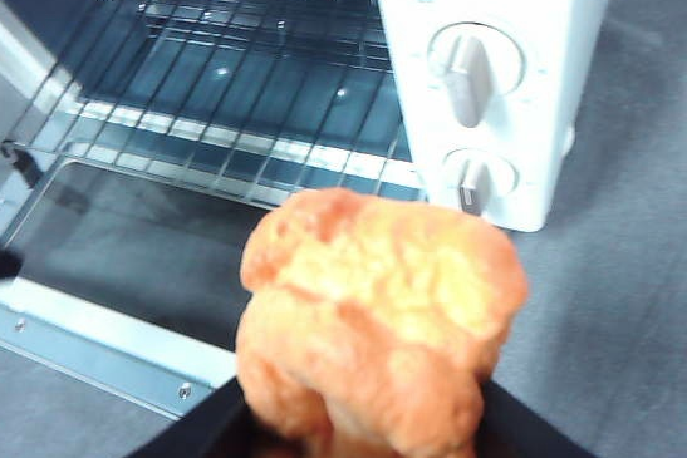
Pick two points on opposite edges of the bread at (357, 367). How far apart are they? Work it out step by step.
Physical size ≈ 4.2 cm
Opposite edges: (238, 364), (491, 372)
Size in pixels = √((491 − 238)² + (372 − 364)²) = 253 px
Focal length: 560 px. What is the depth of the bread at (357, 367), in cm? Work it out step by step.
Distance = focal length × physical size ÷ size in pixels = 560 × 4.2 ÷ 253 = 9.3 cm
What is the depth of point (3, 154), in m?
0.45
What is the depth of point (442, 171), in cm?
29.4
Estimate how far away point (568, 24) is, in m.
0.19
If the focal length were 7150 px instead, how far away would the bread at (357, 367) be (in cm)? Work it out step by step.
Distance = focal length × physical size ÷ size in pixels = 7150 × 4.2 ÷ 253 = 118.7 cm
